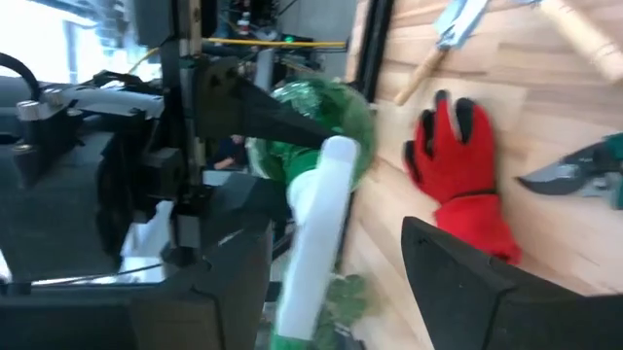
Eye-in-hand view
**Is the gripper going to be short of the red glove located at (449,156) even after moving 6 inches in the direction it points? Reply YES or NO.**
YES

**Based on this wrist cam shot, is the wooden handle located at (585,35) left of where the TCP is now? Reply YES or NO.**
NO

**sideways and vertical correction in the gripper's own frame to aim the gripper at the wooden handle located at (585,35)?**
right: 0.187 meters, up: 0.072 meters

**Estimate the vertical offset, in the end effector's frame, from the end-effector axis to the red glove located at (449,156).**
down: 0.032 meters

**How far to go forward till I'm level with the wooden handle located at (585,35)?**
0.149 meters

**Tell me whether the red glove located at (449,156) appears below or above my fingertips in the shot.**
above

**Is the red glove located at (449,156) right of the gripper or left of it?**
right

